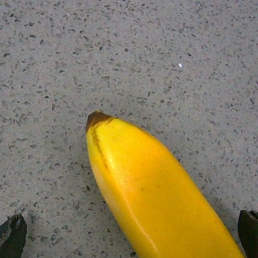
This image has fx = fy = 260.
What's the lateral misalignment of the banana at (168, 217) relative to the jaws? 1.6 cm to the right
